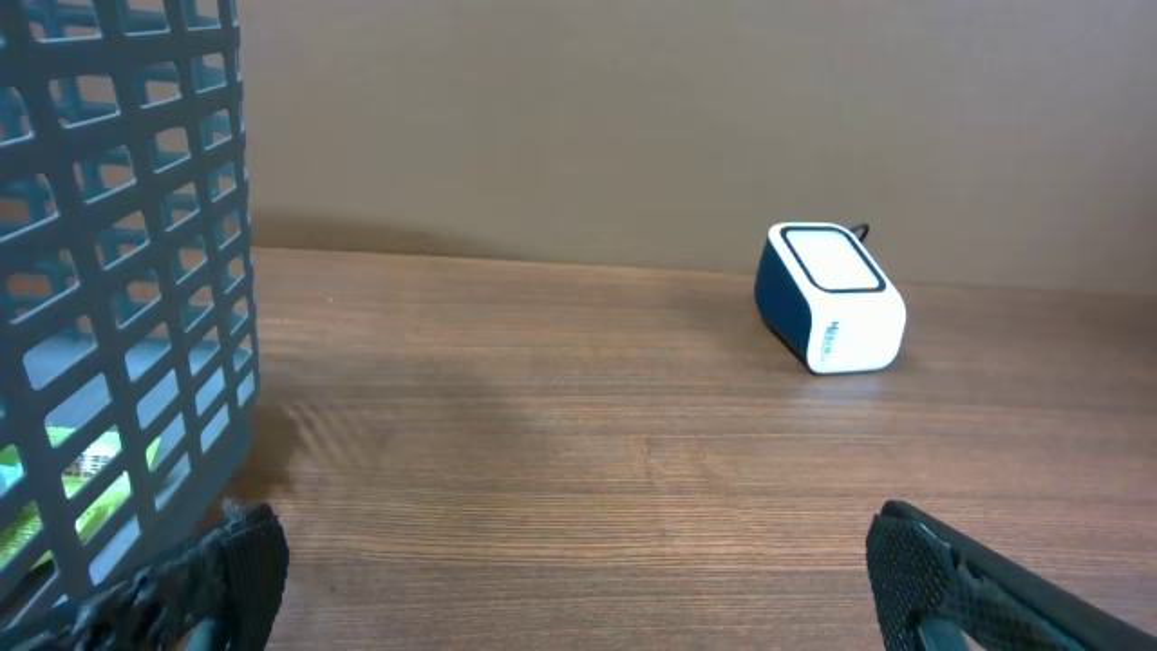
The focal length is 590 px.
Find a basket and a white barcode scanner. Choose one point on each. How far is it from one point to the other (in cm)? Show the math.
Basket: pixel (127, 263), depth: about 20.7 cm
White barcode scanner: pixel (828, 301), depth: about 45.8 cm
Difference across the image: about 35.6 cm
Depth difference = 45.8 - 20.7 = 25.1 cm
Total distance = sqrt(difference across the image^2 + depth difference^2) = sqrt(35.6^2 + 25.1^2) = 43.6 cm
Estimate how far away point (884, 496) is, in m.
0.361
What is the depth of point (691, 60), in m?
0.536
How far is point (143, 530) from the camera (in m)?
0.243
